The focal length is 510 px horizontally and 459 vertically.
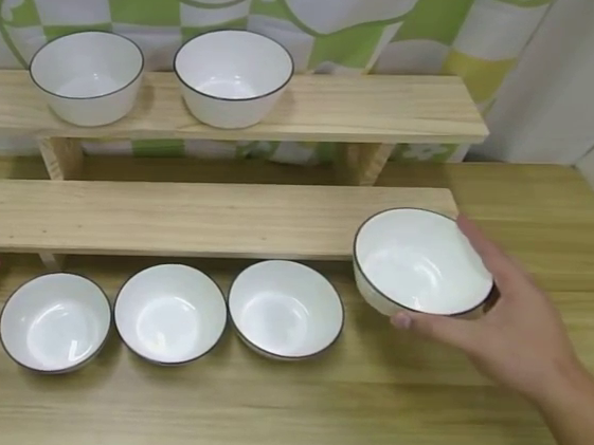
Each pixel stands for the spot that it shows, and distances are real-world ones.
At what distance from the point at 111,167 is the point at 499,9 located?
1.650 feet

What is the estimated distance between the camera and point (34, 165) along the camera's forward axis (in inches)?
26.00

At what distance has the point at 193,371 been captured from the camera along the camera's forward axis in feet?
1.79

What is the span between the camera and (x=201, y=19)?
489 millimetres

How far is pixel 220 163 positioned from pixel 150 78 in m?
0.21

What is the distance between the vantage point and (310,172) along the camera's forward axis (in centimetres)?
74.2

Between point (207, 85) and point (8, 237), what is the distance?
11.12 inches

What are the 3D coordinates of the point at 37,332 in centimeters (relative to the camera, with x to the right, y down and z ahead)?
(-26.2, 12.7, 49.0)

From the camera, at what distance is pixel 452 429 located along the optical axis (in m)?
0.56

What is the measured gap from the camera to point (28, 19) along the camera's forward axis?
17.89 inches

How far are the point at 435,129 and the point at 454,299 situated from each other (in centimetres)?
18.6

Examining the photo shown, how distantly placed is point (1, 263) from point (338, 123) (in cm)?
41.4

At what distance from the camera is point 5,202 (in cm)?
52.6

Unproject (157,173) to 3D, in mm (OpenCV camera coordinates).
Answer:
(-198, -77, 717)

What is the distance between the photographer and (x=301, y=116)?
53.6 cm

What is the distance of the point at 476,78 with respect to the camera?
632 millimetres

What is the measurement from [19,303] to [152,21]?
36.7cm

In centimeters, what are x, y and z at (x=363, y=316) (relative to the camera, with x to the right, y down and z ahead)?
(6.9, 11.3, 61.2)
